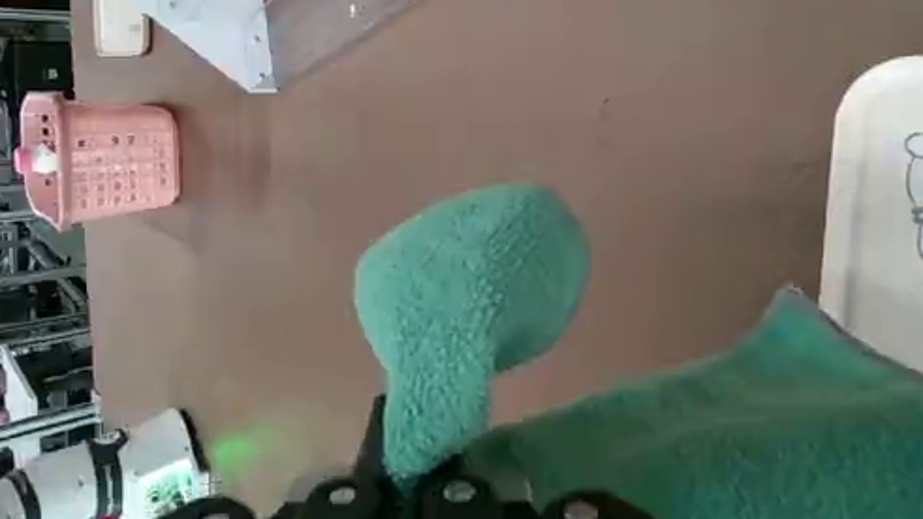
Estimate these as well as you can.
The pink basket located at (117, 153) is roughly 0.159 metres across.
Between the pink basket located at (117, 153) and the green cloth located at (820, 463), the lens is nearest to the green cloth.
